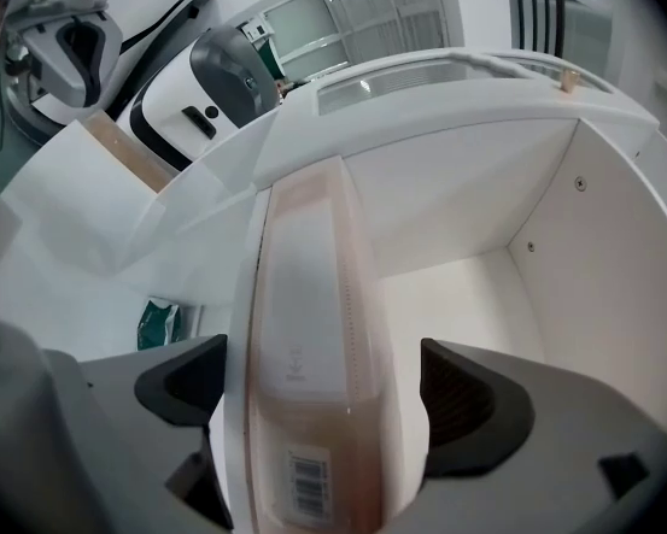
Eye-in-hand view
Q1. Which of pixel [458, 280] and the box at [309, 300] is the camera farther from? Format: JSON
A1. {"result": "pixel [458, 280]"}

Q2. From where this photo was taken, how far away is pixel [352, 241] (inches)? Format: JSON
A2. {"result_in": 3.3}

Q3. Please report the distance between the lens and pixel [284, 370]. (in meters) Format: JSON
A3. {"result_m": 0.075}

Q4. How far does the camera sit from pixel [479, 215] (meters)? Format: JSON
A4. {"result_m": 0.175}

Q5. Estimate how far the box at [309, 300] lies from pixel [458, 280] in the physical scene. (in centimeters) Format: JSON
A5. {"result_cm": 28.0}

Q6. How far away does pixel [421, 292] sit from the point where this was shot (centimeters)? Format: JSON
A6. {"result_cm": 27.7}

